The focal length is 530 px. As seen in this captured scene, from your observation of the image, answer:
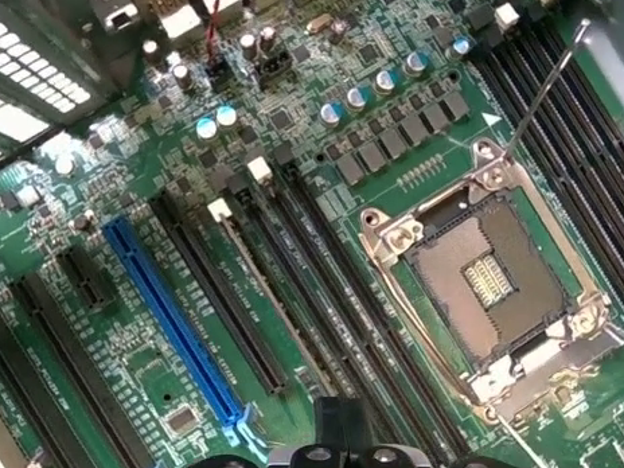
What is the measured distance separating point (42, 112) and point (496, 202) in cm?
17.9

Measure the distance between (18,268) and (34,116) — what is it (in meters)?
0.062

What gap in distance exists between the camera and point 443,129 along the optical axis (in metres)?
0.221

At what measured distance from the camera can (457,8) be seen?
22.2 cm

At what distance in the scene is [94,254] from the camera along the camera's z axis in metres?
0.208

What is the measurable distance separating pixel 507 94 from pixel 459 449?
14.7cm

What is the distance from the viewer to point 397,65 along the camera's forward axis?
0.721ft

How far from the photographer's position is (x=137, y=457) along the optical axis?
0.671ft

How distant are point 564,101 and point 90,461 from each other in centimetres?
24.0

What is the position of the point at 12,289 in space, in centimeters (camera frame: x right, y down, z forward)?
(-11.2, 2.1, 19.5)

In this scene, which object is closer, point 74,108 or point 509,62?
point 74,108

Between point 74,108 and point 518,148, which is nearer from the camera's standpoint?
point 74,108

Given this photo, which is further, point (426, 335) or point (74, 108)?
point (426, 335)

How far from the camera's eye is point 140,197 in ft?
0.690

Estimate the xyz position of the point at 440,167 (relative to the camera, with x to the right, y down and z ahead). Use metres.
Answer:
(0.053, -0.028, 0.221)

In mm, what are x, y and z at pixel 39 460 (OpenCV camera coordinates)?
(-102, 85, 196)

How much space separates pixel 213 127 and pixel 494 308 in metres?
0.135

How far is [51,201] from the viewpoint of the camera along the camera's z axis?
0.207m

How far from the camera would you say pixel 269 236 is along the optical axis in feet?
0.688

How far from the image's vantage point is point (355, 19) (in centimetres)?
21.8

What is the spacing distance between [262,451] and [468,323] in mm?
96
